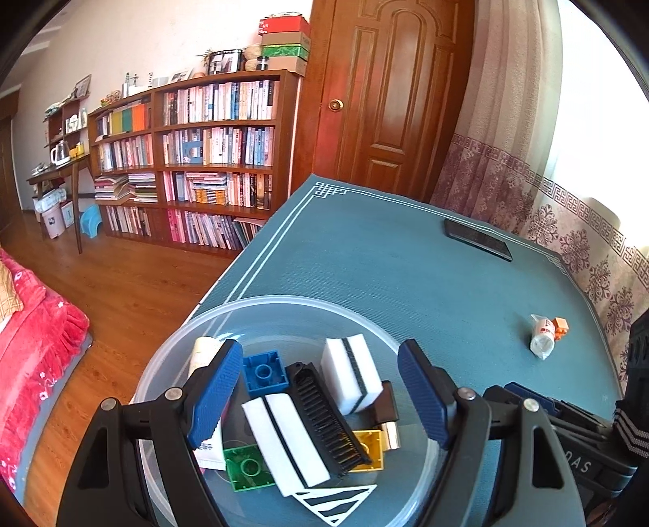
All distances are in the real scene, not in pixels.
From the point at [252, 208], how far is the point at [450, 353]?
Answer:
Around 1287 millimeters.
Which one is farther, camera-wise: the point at [479, 296] or the point at [119, 288]?
Answer:
The point at [119, 288].
Which one is closer up, the point at [450, 353] or the point at [160, 244]?
Answer:
The point at [450, 353].
For this image, determine the depth of the point at [206, 202].
Answer:
Around 1330 millimeters.
The point at [317, 144] is how far from the camera?
Answer:
Around 1198 millimeters.
